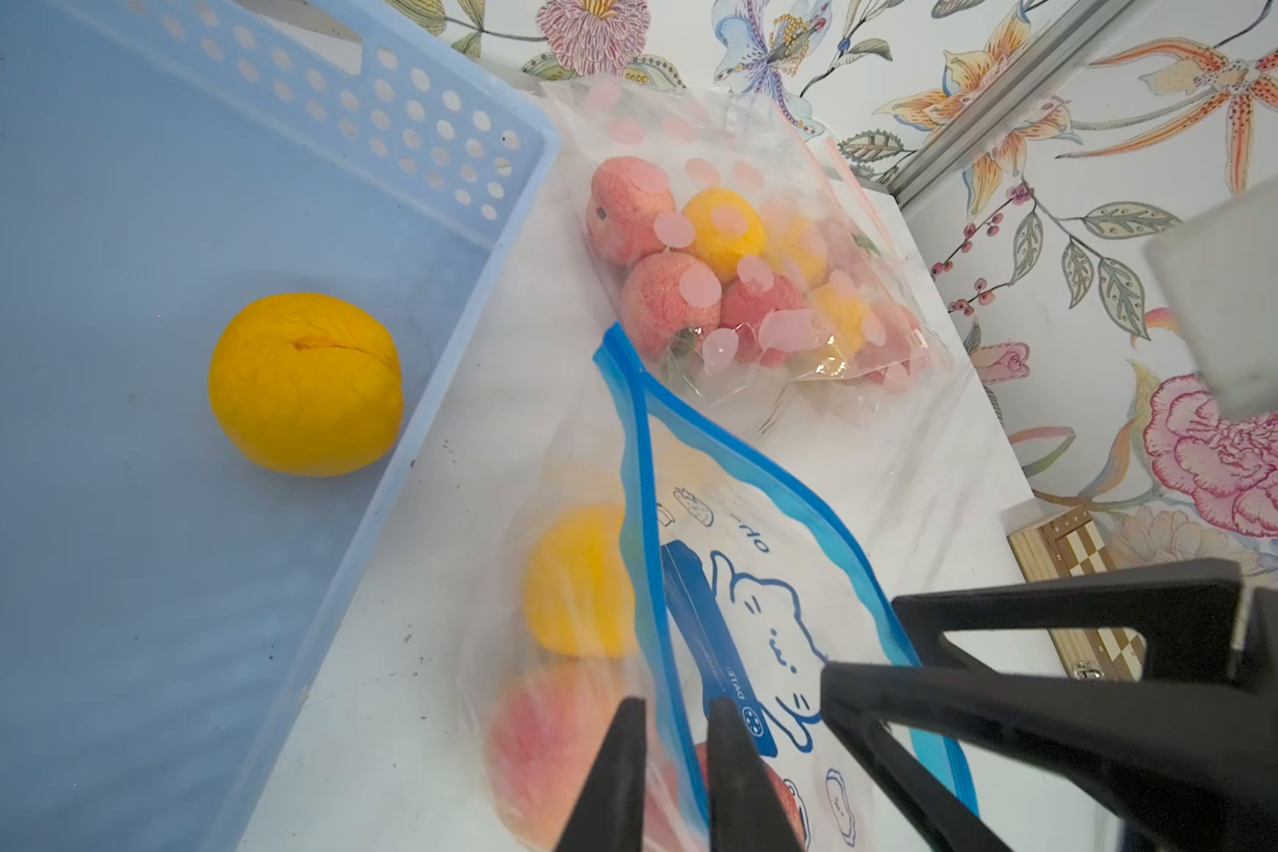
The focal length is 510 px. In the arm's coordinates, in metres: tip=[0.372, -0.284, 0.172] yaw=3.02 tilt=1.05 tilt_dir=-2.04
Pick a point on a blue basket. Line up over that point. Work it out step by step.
Blue basket: at (172, 190)
Going straight down, the gripper lands at: (487, 728)
Error right in the image ~ -0.172 m
Error up in the image ~ 0.200 m
Image right, in the arm's axes = (cos(yaw), sin(yaw)) = (cos(3.02), sin(3.02)) = (-0.993, 0.121)
Image up, in the arm's axes = (-sin(yaw), cos(yaw)) = (-0.121, -0.993)
Move = error right * image right + error up * image up = -0.172 * (-0.993, 0.121) + 0.200 * (-0.121, -0.993) = (0.147, -0.219) m
New position = tip + move = (0.372, -0.284) + (0.147, -0.219) = (0.519, -0.503) m
Length of the move = sqrt(0.147**2 + (-0.219)**2) = 0.264 m
Lined up before moving (within 0.02 m)? 0.264 >= 0.02, so no
